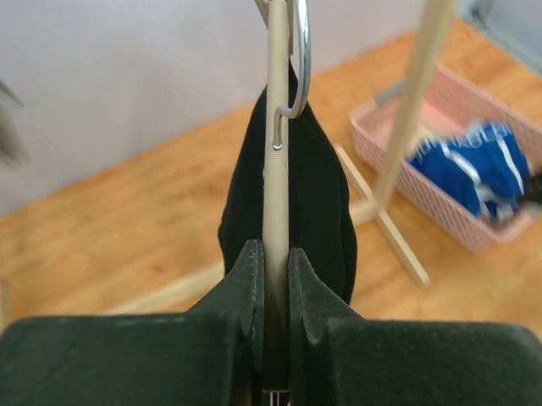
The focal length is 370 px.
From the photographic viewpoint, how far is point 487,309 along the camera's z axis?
0.506 metres

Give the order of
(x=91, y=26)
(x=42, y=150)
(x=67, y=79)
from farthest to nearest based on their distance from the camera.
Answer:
1. (x=42, y=150)
2. (x=67, y=79)
3. (x=91, y=26)

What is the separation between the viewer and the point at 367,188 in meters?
0.594

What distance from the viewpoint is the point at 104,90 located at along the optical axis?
576 mm

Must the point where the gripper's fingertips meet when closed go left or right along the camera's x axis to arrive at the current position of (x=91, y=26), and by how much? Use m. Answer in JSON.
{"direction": "left", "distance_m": 0.245}

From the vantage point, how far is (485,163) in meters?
0.529

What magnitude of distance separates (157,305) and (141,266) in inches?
3.21

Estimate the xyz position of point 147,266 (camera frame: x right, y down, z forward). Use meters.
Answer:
(-0.196, 0.101, 0.588)

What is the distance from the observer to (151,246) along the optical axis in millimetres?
604

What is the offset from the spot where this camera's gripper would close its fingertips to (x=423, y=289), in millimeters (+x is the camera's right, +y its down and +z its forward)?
(220, 108, 379)

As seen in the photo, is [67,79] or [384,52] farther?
[384,52]

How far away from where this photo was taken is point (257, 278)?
0.103 m

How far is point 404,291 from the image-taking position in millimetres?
530

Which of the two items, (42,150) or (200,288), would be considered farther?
(42,150)

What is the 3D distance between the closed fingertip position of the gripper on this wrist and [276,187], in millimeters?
26

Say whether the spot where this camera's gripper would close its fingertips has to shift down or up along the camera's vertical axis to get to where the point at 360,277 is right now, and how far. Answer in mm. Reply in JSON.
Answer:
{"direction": "down", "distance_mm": 93}

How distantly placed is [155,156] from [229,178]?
15.5 cm

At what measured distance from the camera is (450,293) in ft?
1.714

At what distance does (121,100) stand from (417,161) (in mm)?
488

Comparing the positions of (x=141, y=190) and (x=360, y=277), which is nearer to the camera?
(x=360, y=277)

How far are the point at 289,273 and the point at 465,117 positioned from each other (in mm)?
649

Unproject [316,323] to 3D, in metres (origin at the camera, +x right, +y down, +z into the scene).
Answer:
(0.009, 0.024, 0.073)

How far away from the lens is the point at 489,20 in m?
0.845

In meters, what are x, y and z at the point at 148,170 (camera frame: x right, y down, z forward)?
(-0.225, -0.060, 0.682)

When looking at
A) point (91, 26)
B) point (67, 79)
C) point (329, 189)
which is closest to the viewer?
point (329, 189)

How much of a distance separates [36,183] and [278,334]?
0.678m

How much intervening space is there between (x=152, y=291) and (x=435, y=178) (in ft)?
1.525
